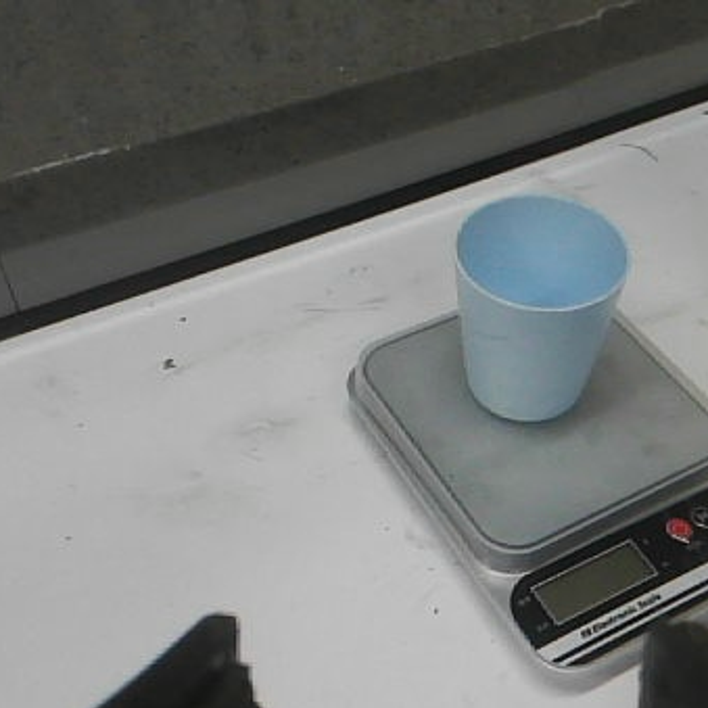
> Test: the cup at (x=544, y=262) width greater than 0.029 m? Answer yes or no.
yes
